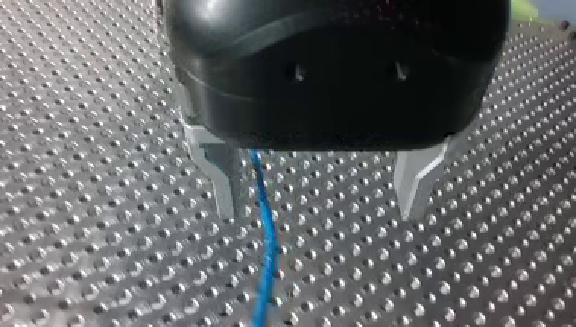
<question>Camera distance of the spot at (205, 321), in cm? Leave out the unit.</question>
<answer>26.9</answer>
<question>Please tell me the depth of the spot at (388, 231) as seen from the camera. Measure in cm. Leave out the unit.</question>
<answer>33.6</answer>
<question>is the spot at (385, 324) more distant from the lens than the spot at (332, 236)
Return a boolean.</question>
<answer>False</answer>
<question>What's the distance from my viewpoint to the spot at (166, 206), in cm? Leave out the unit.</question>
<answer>32.6</answer>
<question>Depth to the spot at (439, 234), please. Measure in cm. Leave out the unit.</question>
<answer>34.0</answer>
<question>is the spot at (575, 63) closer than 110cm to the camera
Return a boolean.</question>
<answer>True</answer>
